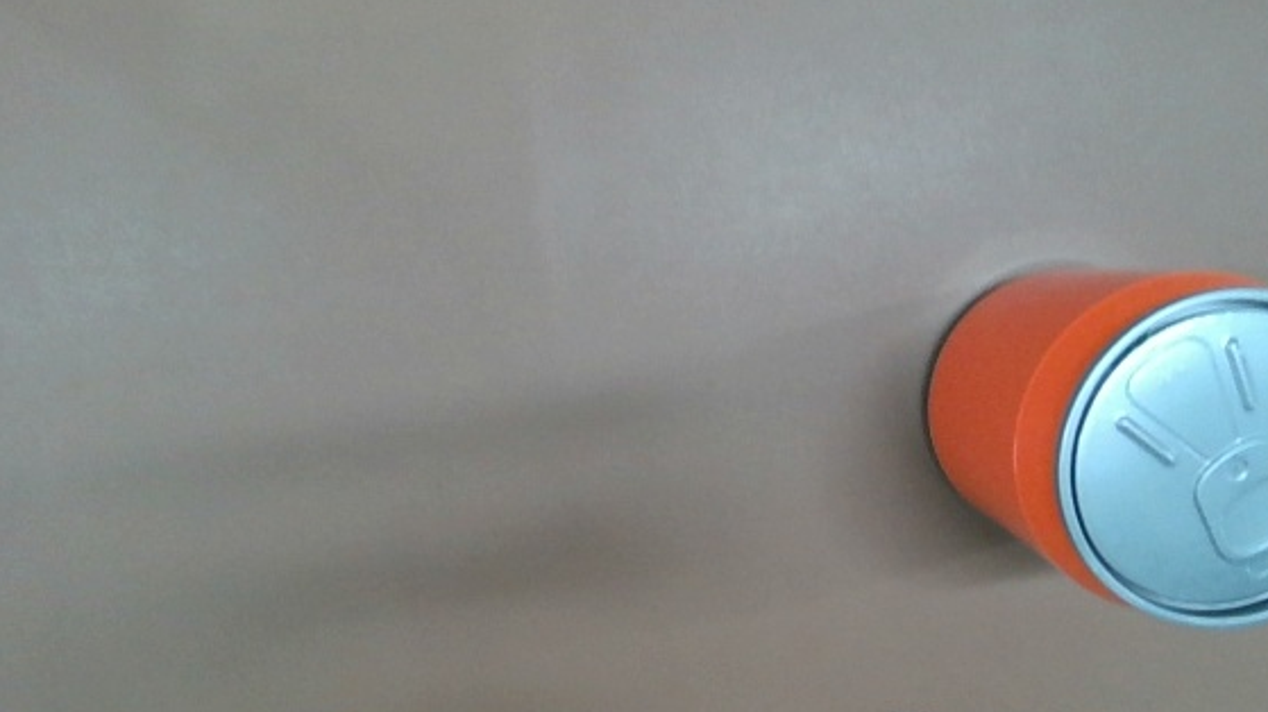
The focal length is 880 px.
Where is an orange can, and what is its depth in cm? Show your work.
Location: (1187, 436)
Edges: (1106, 594), (1222, 272)
Size in the image = √((1222 − 1106)² + (594 − 272)²) = 342 px
True size ≈ 16.4 cm
Depth = focal length × true size ÷ size in the image = 880 × 16.4 ÷ 342 = 42.2 cm
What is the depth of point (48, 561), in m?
0.633
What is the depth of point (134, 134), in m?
0.582
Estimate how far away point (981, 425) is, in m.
0.503
